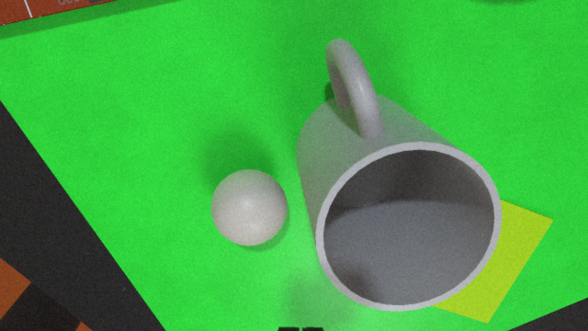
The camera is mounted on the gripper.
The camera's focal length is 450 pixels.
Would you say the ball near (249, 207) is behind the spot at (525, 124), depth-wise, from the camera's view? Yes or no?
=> No
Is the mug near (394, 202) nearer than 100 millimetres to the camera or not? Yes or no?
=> No
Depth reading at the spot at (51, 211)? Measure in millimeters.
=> 269
